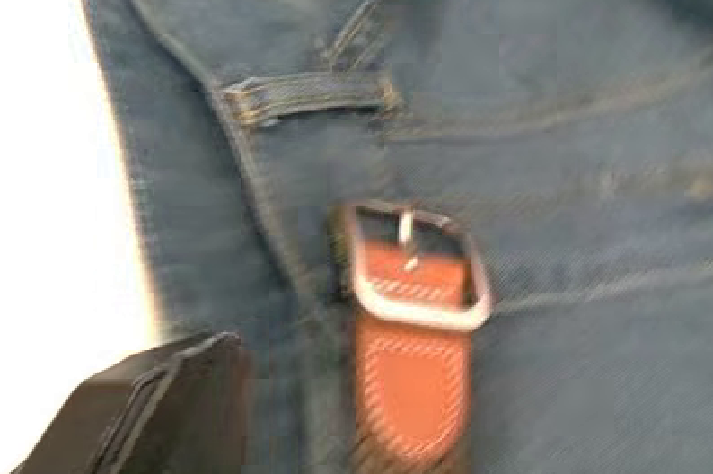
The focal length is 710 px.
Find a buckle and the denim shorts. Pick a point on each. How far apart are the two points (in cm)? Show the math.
Buckle: at (444, 318), depth ≈ 18.2 cm
Denim shorts: at (699, 114), depth ≈ 26.9 cm
Gap in the image plane ≈ 12.3 cm
Depth gap = 26.9 - 18.2 = 8.7 cm
Distance = √(gap in the image plane² + depth gap²) = √(12.3² + 8.7²) = 15.1 cm
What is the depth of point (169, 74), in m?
0.22
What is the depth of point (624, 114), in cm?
26.2
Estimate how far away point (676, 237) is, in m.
0.23
